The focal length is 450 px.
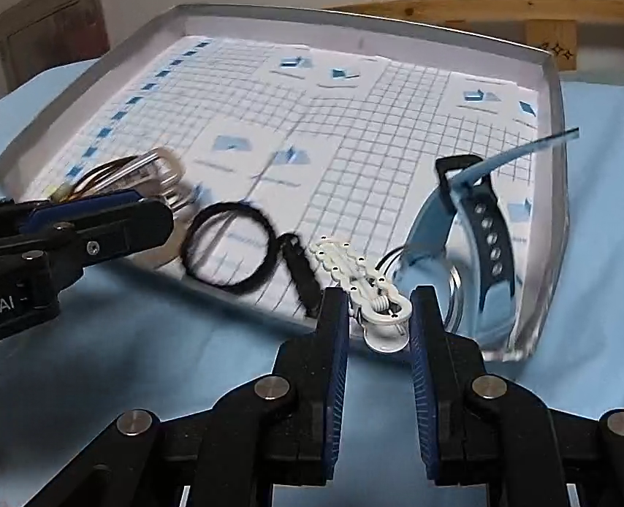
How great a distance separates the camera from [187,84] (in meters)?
0.330

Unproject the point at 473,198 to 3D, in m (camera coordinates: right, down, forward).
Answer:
(0.057, -0.019, 0.152)

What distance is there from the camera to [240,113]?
30.0 cm

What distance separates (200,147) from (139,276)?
0.100 metres

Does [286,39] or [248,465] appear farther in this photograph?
[286,39]

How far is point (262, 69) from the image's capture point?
0.332m

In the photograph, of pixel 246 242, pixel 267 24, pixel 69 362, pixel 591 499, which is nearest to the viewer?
pixel 591 499

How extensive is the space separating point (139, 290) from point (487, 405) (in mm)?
192

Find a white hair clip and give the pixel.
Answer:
[368, 280]

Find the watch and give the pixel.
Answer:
(463, 236)

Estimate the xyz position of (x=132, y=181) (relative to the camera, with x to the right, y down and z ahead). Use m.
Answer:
(-0.099, -0.036, 0.230)

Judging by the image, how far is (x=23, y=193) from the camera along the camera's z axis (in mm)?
282

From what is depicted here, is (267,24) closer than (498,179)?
No

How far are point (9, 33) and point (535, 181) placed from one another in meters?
2.328

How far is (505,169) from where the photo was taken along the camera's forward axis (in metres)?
0.243

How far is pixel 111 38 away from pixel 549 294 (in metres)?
1.660

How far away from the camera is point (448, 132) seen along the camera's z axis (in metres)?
0.268

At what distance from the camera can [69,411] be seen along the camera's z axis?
17.5 cm

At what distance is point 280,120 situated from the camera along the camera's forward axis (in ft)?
0.960
